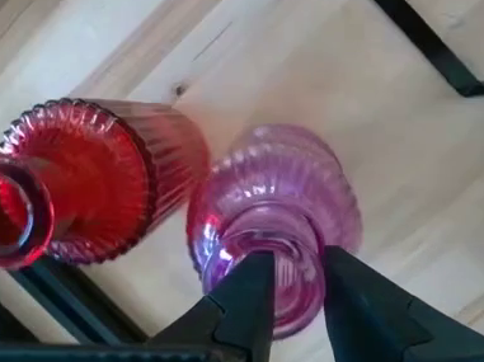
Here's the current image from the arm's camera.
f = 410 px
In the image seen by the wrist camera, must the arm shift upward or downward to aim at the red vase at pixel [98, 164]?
up
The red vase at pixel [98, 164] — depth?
about 12.5cm
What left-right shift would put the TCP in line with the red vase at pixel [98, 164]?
left: 6.1cm
